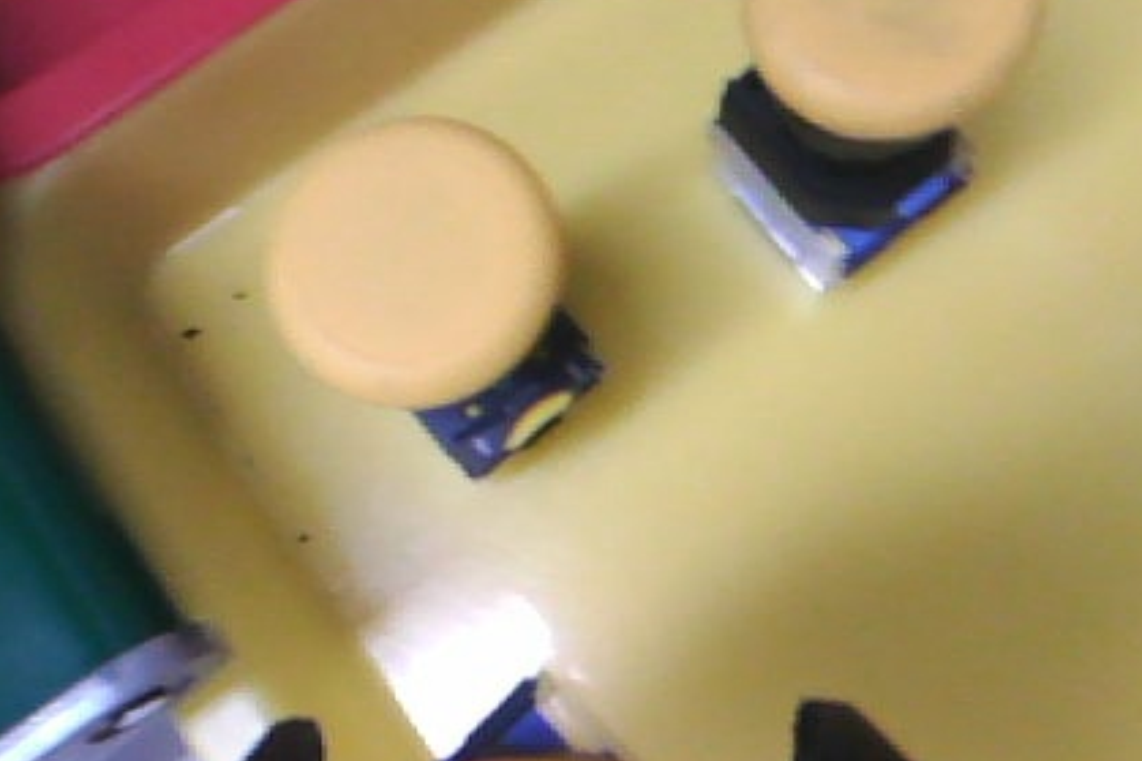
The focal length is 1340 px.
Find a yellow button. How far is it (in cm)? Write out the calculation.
Pixel: (415, 249)
Endpoints: (270, 304), (553, 223)
Apparent size = sqrt((553 - 270)^2 + (304 - 223)^2) = 294 px
Real size ≈ 3.8 cm
Distance from the camera = focal length * real size / apparent size = 1340 * 3.8 / 294 = 17.3 cm
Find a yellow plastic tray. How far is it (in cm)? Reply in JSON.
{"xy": [1064, 495], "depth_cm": 23.4}
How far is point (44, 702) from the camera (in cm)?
17.5
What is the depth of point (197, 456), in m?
0.238
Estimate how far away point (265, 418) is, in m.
0.248
